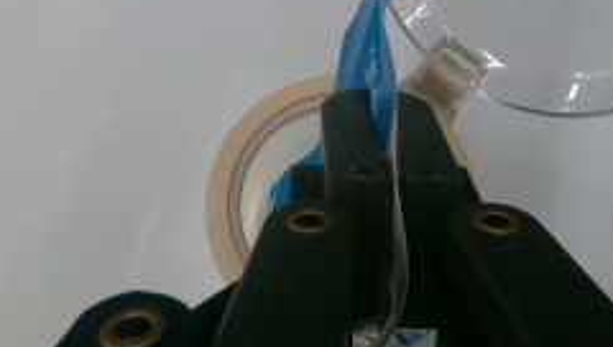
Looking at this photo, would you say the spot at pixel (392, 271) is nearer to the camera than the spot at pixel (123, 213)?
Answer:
Yes.
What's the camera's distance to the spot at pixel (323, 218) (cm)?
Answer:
Looks like 8.1cm.
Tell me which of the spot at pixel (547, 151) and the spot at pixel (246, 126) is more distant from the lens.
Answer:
That's the spot at pixel (547, 151).
